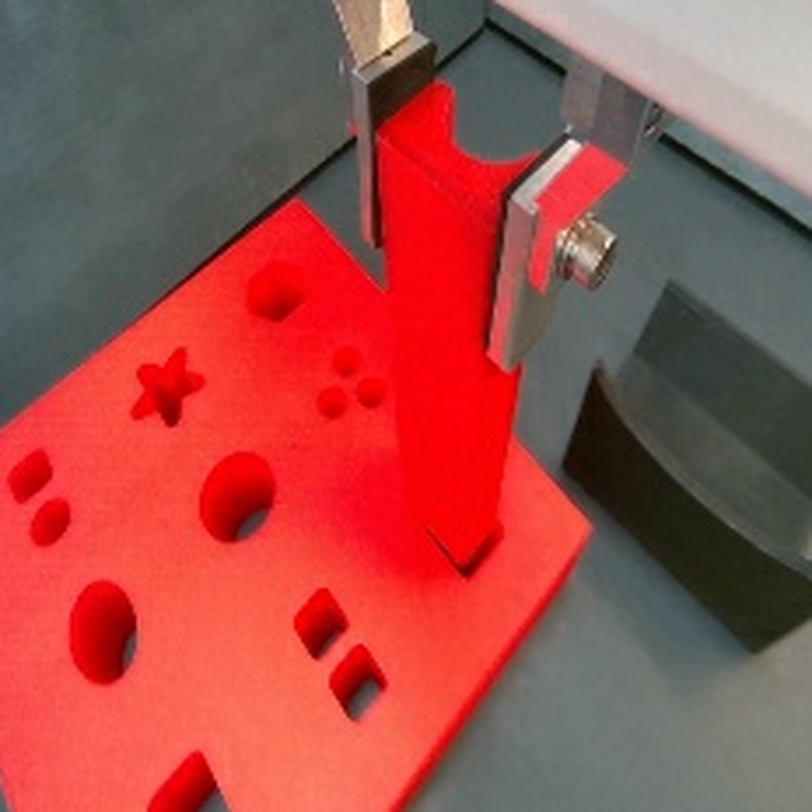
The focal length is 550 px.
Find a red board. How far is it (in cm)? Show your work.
Location: (225, 673)
Opposite edges: (54, 393), (407, 790)
Apparent size = sqrt((407 - 54)^2 + (790 - 393)^2) = 531 px
True size: about 22.8 cm
Distance from the camera = focal length * true size / apparent size = 550 * 22.8 / 531 = 23.6 cm
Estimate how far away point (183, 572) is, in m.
0.241
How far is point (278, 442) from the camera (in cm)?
26.8
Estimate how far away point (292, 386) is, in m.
0.282
